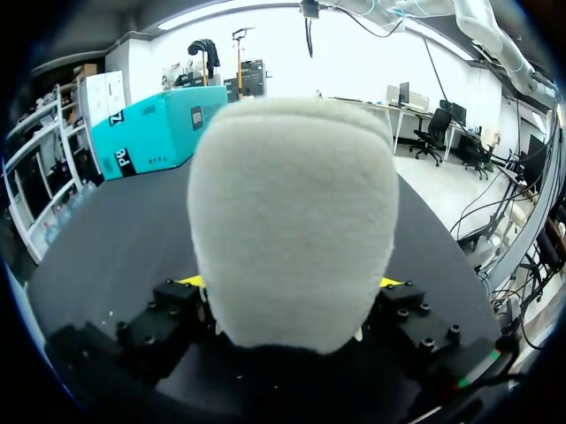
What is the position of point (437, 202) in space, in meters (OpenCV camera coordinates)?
(1.526, -0.050, 1.442)

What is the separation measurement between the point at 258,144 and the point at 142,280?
6.60 inches

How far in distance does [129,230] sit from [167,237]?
0.074 metres

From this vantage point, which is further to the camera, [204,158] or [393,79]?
[393,79]

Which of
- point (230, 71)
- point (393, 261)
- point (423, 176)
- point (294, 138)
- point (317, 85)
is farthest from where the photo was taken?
point (317, 85)

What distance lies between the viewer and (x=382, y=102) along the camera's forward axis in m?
2.307

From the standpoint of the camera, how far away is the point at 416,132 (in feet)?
7.741

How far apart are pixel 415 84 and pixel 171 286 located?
4045mm

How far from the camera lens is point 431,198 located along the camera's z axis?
1.505 m

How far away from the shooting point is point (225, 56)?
1.978 meters

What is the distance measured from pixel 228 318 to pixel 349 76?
10.877 feet

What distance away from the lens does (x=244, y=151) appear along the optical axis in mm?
46

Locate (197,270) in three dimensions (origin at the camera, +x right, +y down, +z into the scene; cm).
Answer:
(-7.5, 5.3, 13.7)

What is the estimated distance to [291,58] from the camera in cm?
217.6

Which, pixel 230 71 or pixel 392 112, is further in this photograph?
pixel 392 112

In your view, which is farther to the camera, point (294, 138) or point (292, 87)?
point (292, 87)

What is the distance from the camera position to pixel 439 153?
2.517m

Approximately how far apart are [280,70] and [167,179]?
2879mm

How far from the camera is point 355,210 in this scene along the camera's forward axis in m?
0.047

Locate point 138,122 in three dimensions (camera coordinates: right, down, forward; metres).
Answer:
(-0.294, -0.169, 0.250)

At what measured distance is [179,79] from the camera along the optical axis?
6.515 ft

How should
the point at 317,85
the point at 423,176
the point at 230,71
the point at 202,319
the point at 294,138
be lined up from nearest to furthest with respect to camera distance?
1. the point at 294,138
2. the point at 202,319
3. the point at 423,176
4. the point at 230,71
5. the point at 317,85

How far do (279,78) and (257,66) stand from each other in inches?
17.09
